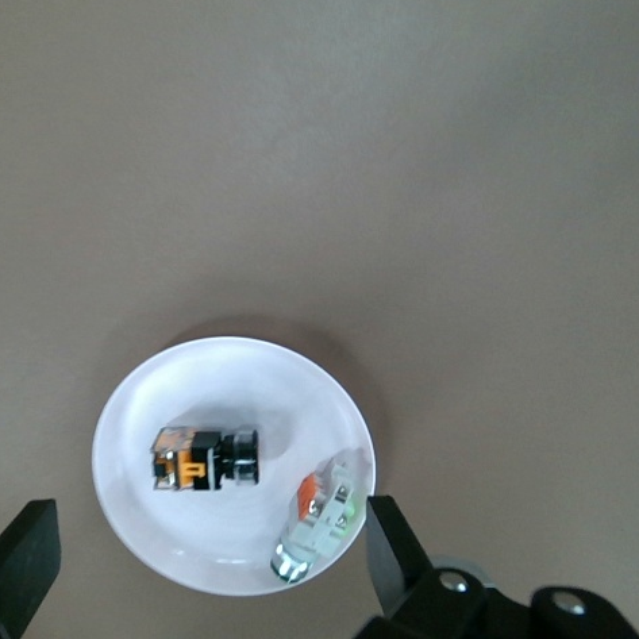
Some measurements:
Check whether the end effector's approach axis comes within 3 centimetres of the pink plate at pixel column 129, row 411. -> No.
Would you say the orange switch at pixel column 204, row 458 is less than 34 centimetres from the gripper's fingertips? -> Yes.
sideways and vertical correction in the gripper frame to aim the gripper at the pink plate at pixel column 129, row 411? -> Left: 6.7 centimetres, down: 2.6 centimetres.
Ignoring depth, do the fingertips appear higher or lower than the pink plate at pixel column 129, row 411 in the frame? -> Lower.
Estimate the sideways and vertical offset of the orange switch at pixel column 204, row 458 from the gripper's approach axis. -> Left: 1.4 centimetres, down: 4.7 centimetres.
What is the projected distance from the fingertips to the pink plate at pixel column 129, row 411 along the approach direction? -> Around 18.8 centimetres.
